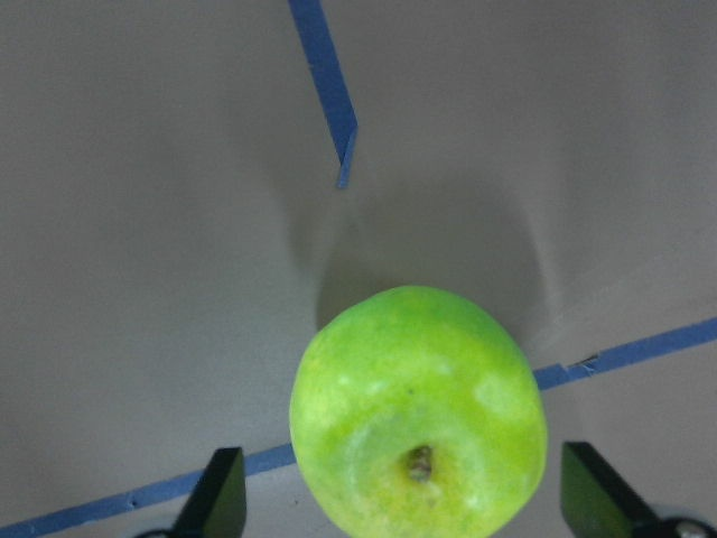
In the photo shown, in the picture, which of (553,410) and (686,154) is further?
(553,410)

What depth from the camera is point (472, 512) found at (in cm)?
14.8

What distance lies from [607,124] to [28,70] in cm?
19.8

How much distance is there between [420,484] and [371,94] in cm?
12.4

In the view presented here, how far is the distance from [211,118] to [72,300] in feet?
0.291

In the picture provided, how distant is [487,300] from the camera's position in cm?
19.9

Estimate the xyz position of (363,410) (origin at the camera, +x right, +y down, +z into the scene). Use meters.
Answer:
(0.000, 0.040, 0.143)

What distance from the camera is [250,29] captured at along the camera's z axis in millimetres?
169

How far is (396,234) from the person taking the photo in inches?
7.50

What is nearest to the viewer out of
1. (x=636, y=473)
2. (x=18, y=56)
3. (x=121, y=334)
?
(x=18, y=56)

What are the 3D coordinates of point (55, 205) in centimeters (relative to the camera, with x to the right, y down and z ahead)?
(-11.1, -2.1, 18.6)

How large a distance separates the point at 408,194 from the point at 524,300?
0.062 metres

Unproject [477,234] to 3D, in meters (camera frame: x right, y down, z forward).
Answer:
(0.041, -0.011, 0.191)

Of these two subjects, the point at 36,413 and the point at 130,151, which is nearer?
the point at 130,151

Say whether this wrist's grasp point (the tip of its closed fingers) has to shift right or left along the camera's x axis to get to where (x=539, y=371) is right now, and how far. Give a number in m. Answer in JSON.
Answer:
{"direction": "right", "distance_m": 0.059}

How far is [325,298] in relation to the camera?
0.197 meters

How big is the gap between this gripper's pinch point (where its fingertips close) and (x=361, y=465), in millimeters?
20

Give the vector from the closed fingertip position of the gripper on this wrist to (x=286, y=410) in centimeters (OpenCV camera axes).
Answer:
(-4.3, -0.1, 5.2)

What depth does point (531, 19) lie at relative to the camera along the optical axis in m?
0.169

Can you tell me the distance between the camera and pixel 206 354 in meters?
0.204

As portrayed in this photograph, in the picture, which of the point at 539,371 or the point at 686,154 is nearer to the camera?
the point at 686,154

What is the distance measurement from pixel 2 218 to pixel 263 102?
0.105 metres

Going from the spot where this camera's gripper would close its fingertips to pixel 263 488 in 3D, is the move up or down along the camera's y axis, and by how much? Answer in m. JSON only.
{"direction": "down", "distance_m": 0.036}

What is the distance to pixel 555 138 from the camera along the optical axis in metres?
0.181

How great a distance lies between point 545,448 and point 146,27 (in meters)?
0.187

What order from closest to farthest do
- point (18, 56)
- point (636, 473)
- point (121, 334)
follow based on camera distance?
point (18, 56), point (121, 334), point (636, 473)

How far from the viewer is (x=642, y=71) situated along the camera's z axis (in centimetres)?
17.5
